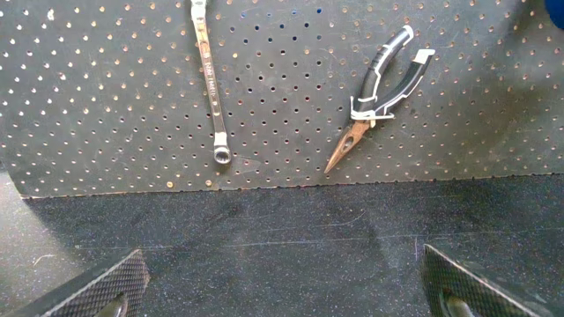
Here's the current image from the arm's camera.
Q: Robot, how far forward along the approach axis is the wrench at (209, 79) from your fingertips?
A: Something like 0.234 m.
Q: Vertical offset of the wrench at (209, 79) w.r.t. gripper axis, tool frame.
A: 0.014 m up relative to the gripper axis.
Q: L/R offset to the wrench at (209, 79) from the tips?
A: Roughly 0.086 m left.
